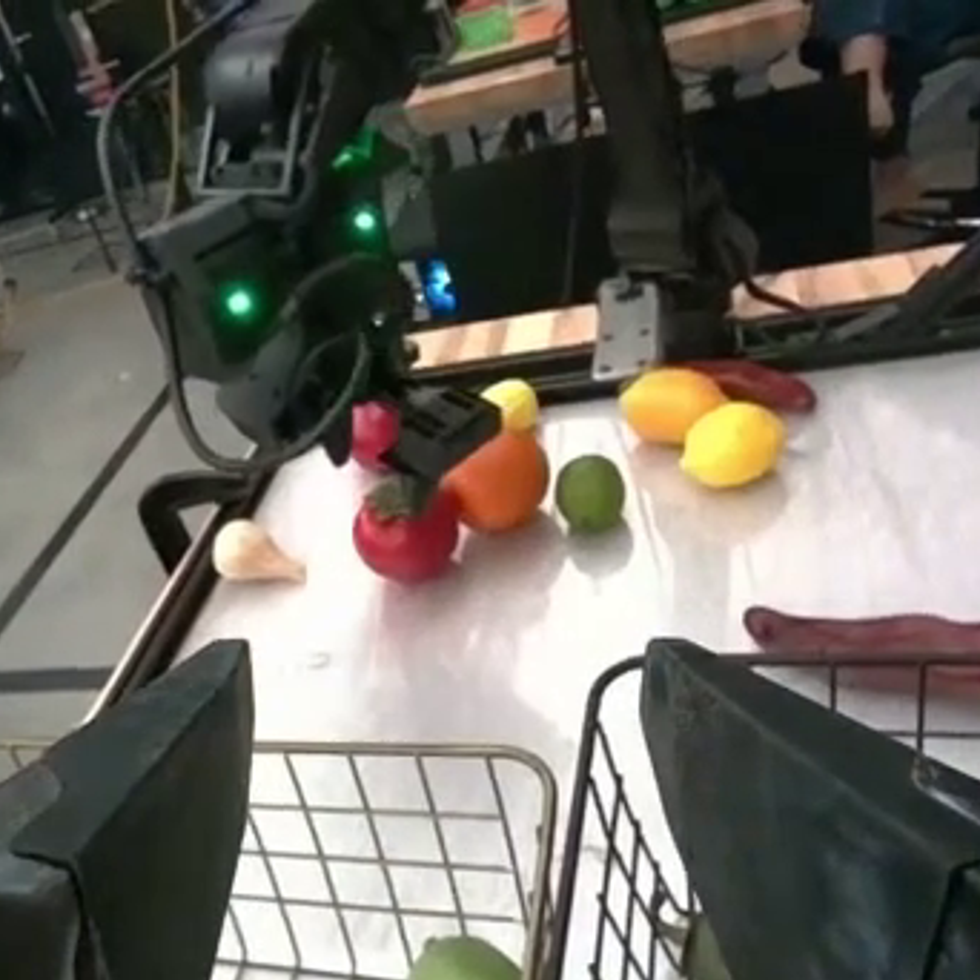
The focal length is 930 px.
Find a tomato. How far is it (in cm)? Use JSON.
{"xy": [405, 540], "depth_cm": 59.2}
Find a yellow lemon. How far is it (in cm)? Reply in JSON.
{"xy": [737, 434], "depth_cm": 60.2}
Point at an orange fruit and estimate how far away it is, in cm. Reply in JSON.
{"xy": [497, 482], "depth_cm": 62.0}
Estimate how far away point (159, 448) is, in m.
2.978
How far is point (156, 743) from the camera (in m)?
0.076
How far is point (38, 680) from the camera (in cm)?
217.8
